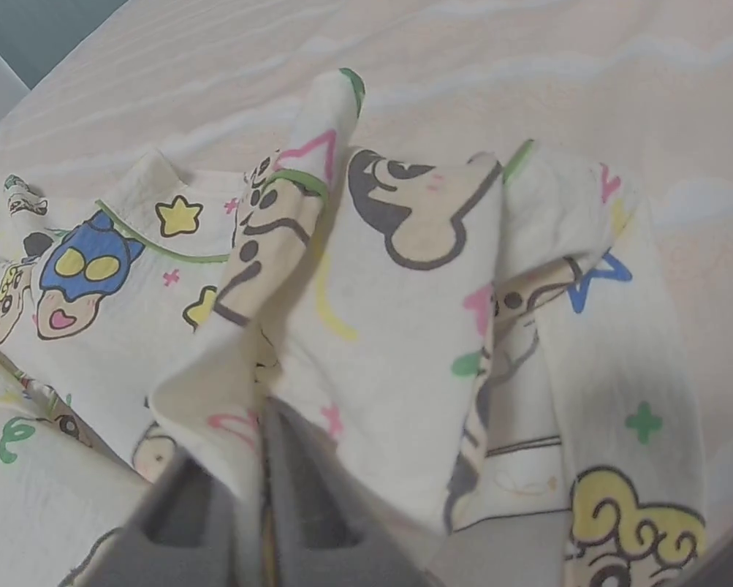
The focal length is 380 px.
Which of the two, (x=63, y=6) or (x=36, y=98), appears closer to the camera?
(x=36, y=98)

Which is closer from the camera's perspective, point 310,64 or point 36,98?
point 310,64

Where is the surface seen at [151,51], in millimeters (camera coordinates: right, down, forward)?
(-249, -293, 346)

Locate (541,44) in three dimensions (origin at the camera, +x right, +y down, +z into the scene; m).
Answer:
(0.090, -0.107, 0.154)

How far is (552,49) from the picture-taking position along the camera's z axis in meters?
0.151

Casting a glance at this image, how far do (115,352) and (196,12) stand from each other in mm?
490

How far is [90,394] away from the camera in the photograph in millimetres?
103

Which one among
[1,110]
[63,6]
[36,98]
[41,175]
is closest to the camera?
[41,175]

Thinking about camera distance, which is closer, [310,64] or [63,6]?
[310,64]

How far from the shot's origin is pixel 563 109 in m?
0.133

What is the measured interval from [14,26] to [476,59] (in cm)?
236.7

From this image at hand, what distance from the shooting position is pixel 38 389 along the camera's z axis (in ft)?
0.370

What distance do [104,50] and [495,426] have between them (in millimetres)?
767

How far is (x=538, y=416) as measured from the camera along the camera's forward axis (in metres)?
0.088

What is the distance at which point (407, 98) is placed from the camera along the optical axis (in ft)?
0.521

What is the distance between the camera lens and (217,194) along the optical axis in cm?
15.2

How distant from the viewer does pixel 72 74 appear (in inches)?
18.11

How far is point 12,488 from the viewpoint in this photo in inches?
3.01

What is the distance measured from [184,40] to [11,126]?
18.13 inches

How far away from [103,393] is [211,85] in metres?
0.231

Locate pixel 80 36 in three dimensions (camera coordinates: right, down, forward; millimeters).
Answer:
(-1349, -1240, 1200)

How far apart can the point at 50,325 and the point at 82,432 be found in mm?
44

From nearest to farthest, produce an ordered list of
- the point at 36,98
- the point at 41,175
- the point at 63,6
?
the point at 41,175 → the point at 36,98 → the point at 63,6
